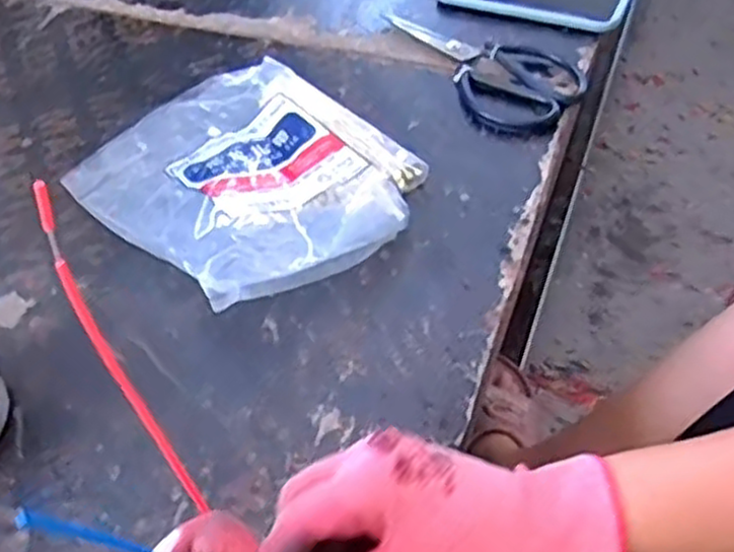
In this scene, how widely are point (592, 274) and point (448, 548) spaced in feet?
3.01

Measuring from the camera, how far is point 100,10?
743 mm

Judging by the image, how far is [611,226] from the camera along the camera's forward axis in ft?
3.99

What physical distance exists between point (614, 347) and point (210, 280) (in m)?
0.80

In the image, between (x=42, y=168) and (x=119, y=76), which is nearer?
(x=42, y=168)

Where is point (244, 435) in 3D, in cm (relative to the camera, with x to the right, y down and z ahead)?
(-7.2, 9.5, 45.2)

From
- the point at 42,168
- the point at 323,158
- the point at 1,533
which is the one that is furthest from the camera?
the point at 42,168

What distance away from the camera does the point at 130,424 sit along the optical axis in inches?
17.94

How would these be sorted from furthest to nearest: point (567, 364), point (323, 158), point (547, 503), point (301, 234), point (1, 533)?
1. point (567, 364)
2. point (323, 158)
3. point (301, 234)
4. point (1, 533)
5. point (547, 503)

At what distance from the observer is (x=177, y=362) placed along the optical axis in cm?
48.8

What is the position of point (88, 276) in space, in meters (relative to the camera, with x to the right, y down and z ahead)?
(-0.197, 0.000, 0.540)

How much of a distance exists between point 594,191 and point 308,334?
87.2 cm

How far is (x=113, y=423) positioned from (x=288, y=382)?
0.353 feet

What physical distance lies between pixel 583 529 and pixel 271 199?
309mm

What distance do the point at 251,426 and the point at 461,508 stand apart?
7.01 inches

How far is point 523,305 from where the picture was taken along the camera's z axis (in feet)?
3.23

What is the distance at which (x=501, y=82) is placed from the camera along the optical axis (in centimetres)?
61.8

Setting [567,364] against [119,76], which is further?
[567,364]

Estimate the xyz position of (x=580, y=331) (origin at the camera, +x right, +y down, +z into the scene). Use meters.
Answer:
(0.310, 0.080, 1.110)

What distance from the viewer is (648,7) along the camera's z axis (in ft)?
4.98

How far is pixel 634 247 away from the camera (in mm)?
1198

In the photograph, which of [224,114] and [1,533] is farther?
[224,114]

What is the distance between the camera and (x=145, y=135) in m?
0.61
